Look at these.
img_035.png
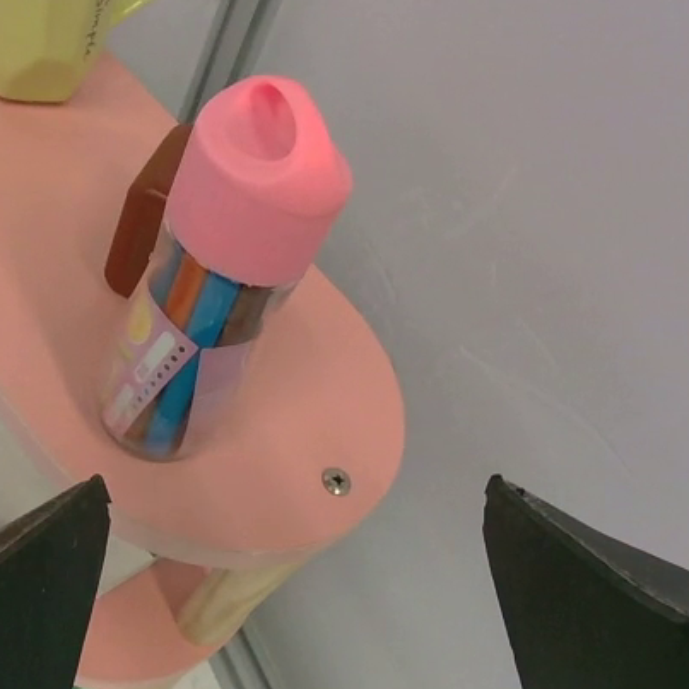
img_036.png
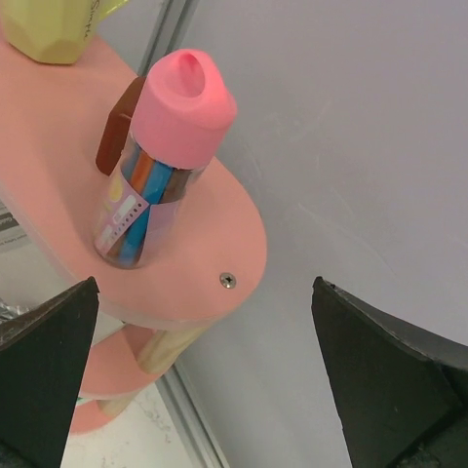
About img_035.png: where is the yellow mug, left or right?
left
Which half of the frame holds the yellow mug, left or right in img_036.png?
left
